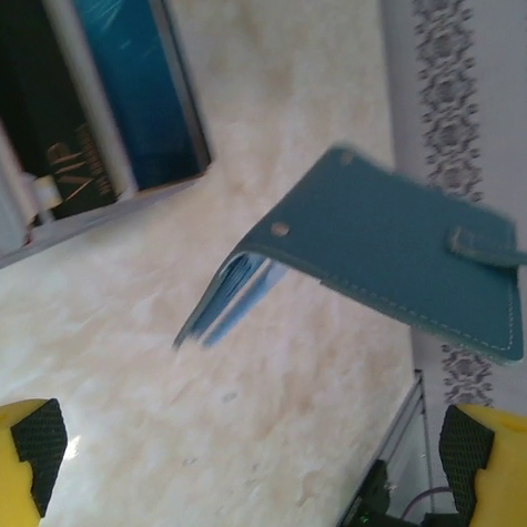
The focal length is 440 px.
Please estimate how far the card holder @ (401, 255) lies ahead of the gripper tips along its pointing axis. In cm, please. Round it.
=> 7 centimetres
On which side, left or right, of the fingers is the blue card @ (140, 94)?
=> left
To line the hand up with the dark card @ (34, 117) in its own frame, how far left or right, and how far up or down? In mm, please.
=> left 74 millimetres and up 52 millimetres
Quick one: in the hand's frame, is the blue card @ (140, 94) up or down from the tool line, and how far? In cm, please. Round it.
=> up 6 centimetres
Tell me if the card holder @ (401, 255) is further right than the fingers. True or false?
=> true
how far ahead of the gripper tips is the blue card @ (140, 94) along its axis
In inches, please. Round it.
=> 4 inches
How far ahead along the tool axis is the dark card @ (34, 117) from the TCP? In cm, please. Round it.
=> 8 centimetres
